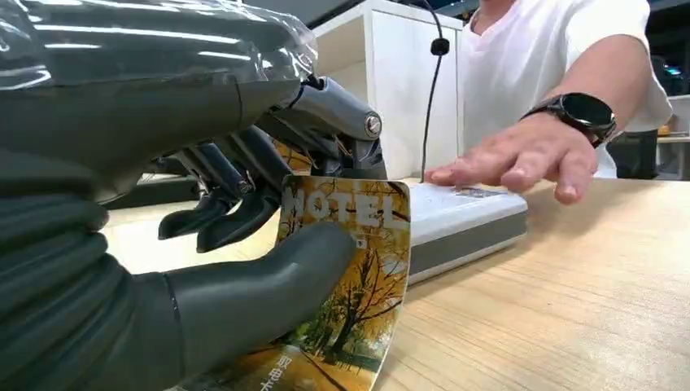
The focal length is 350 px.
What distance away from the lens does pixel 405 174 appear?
0.539m

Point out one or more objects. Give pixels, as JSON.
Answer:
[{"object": "sensor", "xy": [465, 223]}, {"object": "hotel card", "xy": [350, 276]}]
